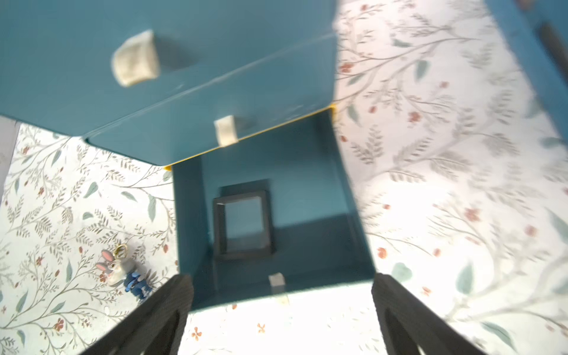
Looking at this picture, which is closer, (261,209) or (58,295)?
(261,209)

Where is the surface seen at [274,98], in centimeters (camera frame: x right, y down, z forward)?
(-0.5, -5.2, 14.6)

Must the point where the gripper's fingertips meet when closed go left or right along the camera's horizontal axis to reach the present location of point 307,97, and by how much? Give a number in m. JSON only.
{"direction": "right", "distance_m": 0.019}

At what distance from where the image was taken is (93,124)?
0.127m

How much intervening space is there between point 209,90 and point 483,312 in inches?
11.87

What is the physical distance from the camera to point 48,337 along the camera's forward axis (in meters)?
0.292

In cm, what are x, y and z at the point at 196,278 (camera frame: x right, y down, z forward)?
(-9.7, 11.1, 22.6)

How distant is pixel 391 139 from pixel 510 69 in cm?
14.8

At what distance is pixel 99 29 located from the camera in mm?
81

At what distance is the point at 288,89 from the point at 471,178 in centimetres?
22.1

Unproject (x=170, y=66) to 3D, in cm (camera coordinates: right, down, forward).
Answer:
(-5.8, -5.2, 10.3)

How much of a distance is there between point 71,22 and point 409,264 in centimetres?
29.4

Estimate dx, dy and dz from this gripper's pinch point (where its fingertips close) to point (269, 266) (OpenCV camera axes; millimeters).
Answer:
(-16, 54, 147)

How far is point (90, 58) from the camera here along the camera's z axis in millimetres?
90

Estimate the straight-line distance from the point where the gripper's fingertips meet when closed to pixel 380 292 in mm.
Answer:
45

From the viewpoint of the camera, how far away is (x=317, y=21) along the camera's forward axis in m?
0.097

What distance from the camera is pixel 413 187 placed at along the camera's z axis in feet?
0.738

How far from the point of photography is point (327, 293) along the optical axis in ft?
0.733

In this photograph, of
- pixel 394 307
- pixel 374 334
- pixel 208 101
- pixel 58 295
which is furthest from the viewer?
pixel 58 295

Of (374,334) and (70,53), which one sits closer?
(70,53)

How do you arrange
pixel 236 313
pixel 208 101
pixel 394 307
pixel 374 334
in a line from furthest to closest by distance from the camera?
pixel 236 313 > pixel 374 334 > pixel 208 101 > pixel 394 307

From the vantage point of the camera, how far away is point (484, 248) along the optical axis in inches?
7.85

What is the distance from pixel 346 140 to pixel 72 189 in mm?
461

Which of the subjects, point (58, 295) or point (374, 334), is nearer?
point (374, 334)

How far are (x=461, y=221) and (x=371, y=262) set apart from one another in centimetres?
10.9

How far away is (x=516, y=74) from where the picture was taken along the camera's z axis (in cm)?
22.3

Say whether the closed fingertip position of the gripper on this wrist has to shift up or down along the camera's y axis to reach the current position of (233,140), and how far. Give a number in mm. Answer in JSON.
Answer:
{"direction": "up", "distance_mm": 74}
